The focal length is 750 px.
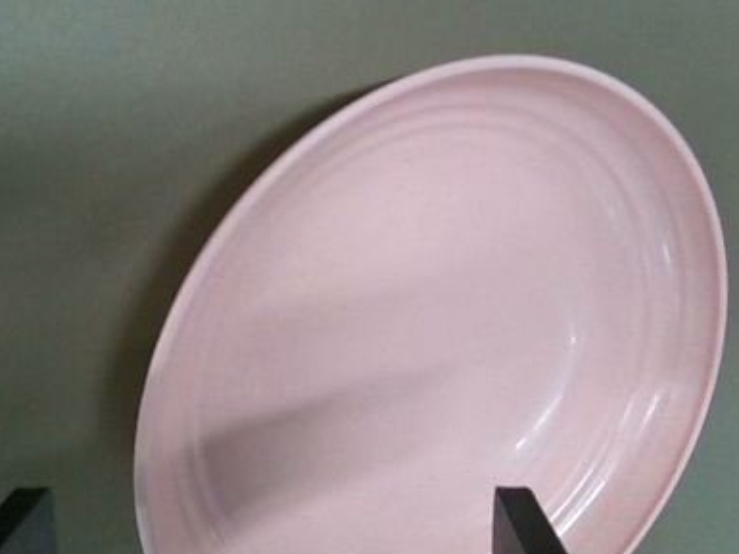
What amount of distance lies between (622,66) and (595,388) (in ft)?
0.355

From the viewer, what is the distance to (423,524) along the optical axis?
0.245m

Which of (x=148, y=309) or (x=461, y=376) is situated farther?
(x=461, y=376)

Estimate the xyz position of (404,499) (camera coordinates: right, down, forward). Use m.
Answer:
(0.010, 0.069, 0.238)

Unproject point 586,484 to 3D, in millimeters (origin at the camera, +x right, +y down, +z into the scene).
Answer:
(75, 72, 270)

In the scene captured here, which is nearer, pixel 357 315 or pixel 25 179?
pixel 25 179

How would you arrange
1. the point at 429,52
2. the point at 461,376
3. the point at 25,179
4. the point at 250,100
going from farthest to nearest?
the point at 461,376 → the point at 429,52 → the point at 250,100 → the point at 25,179

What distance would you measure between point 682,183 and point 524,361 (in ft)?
0.242

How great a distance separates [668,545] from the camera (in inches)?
12.83

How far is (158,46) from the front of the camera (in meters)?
0.168

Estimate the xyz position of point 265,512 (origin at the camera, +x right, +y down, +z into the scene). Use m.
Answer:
(-0.030, 0.067, 0.214)

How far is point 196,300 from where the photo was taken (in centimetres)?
16.7

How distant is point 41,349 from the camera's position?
0.579ft

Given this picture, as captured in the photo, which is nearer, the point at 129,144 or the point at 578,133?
the point at 129,144

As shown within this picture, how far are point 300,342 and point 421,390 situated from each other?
0.151ft

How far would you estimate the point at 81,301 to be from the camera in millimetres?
178

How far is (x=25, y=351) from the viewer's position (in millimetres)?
175

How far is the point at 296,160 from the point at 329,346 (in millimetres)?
61

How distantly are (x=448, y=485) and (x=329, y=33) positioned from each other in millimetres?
146

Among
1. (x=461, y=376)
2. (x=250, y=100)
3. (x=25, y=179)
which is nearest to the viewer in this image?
(x=25, y=179)

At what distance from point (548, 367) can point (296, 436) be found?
0.294ft

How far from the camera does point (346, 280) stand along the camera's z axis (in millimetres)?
205

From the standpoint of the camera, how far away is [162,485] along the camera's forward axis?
18.0cm
